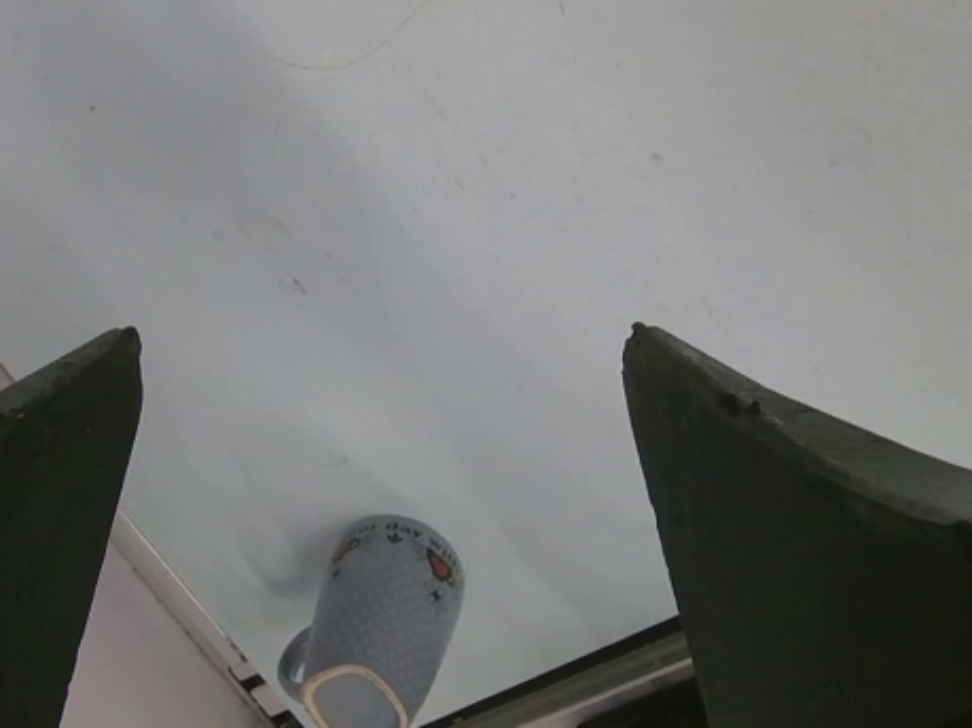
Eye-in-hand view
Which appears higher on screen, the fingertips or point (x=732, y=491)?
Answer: the fingertips
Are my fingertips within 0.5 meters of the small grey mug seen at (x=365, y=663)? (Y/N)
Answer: Y
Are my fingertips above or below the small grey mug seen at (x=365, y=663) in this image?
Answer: above
